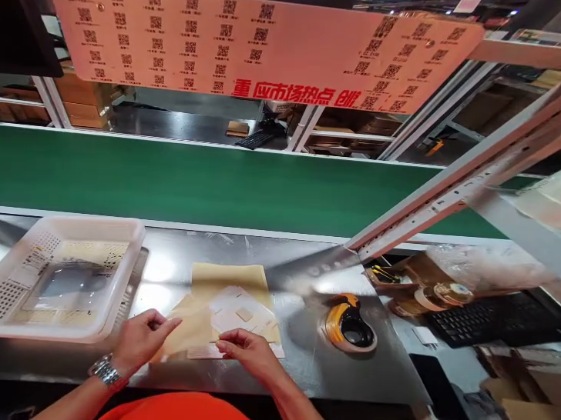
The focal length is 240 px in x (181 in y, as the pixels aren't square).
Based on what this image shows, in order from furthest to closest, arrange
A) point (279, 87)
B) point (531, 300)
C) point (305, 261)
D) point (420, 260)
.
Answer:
point (531, 300)
point (420, 260)
point (305, 261)
point (279, 87)

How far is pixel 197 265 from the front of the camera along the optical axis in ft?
2.407

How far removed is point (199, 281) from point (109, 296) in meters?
0.266

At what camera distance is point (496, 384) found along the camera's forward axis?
2.942 feet

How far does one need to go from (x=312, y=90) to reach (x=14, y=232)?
121.5 centimetres

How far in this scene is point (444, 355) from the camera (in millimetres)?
934

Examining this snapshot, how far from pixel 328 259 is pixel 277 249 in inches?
7.85

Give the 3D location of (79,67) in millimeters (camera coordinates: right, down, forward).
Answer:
(-326, -315, 322)

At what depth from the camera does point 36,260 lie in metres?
0.526

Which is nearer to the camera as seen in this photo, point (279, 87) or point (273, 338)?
point (279, 87)

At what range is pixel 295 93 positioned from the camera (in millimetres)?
451

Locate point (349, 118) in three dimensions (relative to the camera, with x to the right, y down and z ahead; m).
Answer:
(0.436, -0.836, 1.916)

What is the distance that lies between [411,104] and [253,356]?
2.173 feet

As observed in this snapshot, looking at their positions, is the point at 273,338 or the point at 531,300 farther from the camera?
the point at 531,300

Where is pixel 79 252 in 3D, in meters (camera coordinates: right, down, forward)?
(-0.619, 0.181, 0.613)

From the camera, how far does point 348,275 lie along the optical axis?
963 millimetres

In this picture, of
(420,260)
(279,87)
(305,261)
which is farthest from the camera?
(420,260)

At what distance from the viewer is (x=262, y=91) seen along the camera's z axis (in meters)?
0.432

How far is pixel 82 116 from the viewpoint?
4.296 ft

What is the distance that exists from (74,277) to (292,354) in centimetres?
65.9

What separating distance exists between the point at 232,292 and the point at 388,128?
1.768 meters

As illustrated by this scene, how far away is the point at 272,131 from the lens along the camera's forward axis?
177.5 centimetres

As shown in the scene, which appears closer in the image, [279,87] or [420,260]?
[279,87]
